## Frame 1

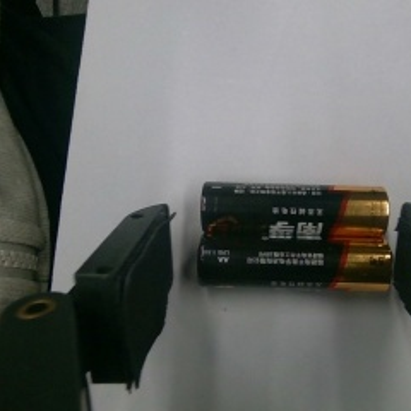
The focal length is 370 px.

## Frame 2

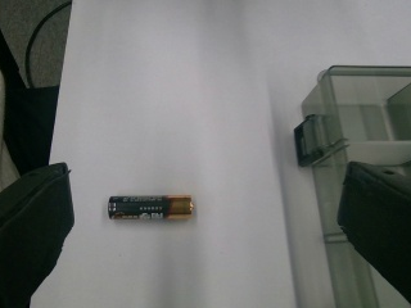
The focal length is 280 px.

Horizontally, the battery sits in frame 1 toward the right.
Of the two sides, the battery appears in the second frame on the left.
